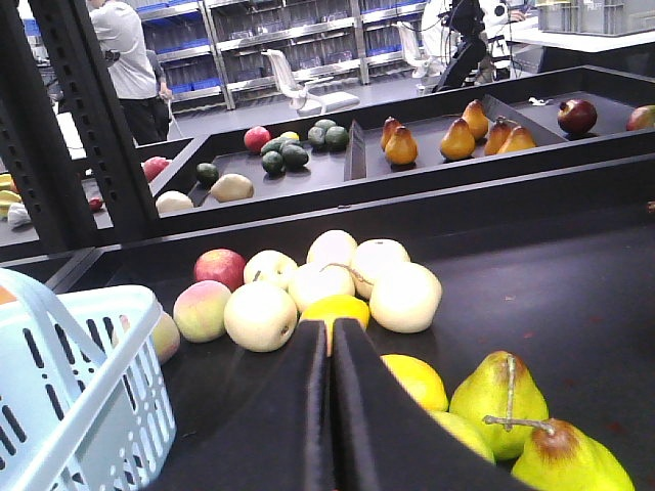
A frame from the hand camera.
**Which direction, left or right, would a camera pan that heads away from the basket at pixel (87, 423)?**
right

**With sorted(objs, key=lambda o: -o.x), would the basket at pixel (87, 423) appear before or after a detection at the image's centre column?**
after

